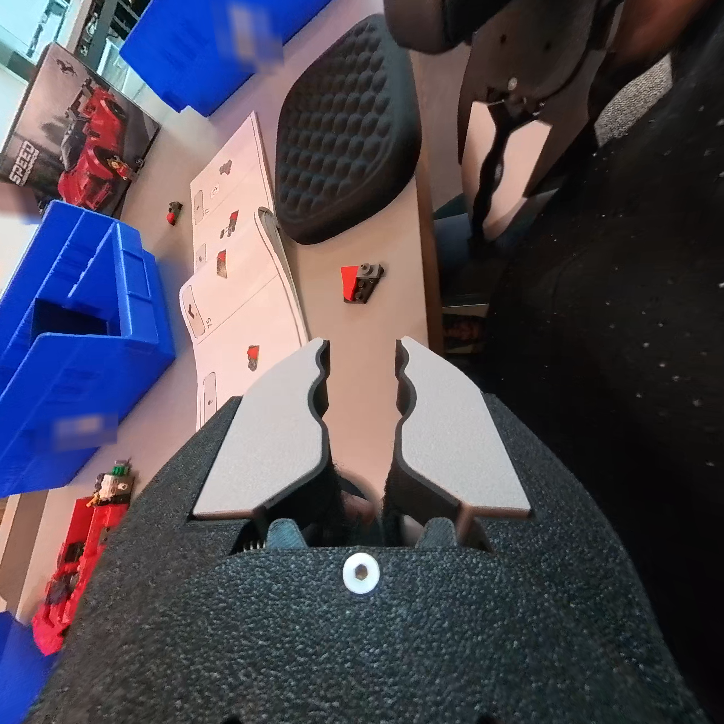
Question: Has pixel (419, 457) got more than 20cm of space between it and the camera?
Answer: Nope

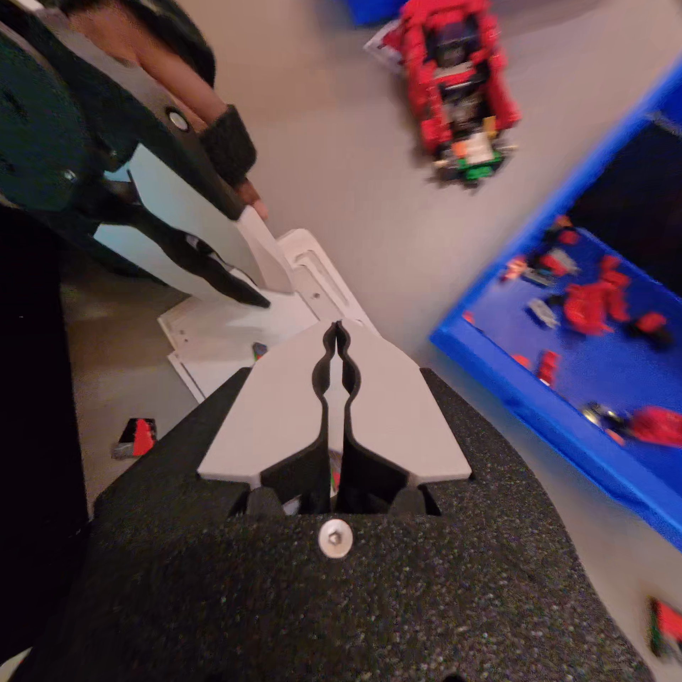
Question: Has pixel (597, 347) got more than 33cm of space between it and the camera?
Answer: Nope

